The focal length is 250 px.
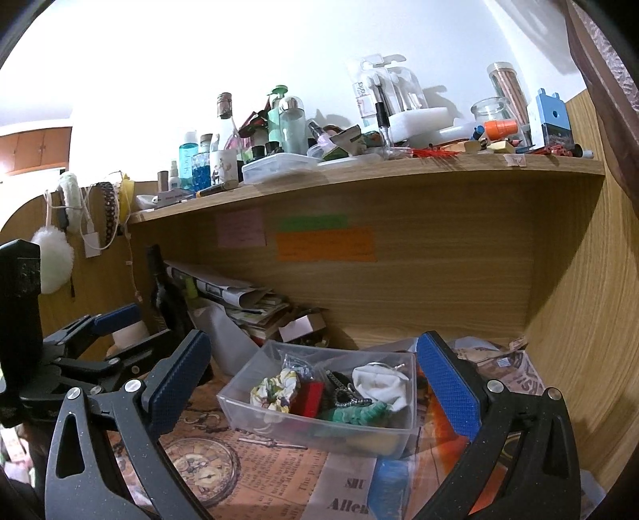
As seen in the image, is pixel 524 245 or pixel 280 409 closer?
pixel 280 409

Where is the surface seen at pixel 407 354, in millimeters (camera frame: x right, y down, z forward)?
(148, 141, 352)

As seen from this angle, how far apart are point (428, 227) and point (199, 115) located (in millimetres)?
659

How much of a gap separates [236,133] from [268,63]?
0.322m

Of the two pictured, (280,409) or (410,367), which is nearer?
(280,409)

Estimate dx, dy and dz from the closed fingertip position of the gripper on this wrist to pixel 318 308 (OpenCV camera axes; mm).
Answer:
(11, 56, 391)

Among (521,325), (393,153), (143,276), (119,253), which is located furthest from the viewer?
(143,276)

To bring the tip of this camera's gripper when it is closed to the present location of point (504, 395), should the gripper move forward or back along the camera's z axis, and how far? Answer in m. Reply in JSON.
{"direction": "back", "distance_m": 0.075}

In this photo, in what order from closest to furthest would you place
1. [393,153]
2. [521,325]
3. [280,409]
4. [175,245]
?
[393,153] < [280,409] < [521,325] < [175,245]

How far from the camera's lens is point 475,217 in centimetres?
35.2

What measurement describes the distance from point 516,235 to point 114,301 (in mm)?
790

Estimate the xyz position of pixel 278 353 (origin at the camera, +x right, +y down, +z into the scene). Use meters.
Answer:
(-0.065, 0.165, 0.436)

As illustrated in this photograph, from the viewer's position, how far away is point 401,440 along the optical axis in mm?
217

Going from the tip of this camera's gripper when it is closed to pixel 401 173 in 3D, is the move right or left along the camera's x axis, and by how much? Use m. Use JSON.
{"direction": "right", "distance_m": 0.077}

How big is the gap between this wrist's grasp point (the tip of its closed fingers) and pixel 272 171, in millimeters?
169

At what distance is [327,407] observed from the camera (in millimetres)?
308

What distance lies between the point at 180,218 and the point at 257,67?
1.439ft

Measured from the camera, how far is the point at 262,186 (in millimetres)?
257

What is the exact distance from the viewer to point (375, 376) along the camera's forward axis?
324mm

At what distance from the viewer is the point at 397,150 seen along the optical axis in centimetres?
20.7

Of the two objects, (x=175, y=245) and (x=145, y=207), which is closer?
(x=145, y=207)

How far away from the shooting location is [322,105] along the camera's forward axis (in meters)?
0.432

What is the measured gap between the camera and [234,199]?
0.914ft

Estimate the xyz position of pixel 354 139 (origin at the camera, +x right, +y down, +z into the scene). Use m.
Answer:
(0.037, -0.113, 0.199)

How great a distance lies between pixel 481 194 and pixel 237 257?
1.764 ft

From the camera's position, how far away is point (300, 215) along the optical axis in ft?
1.596

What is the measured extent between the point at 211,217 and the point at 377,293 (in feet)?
1.442
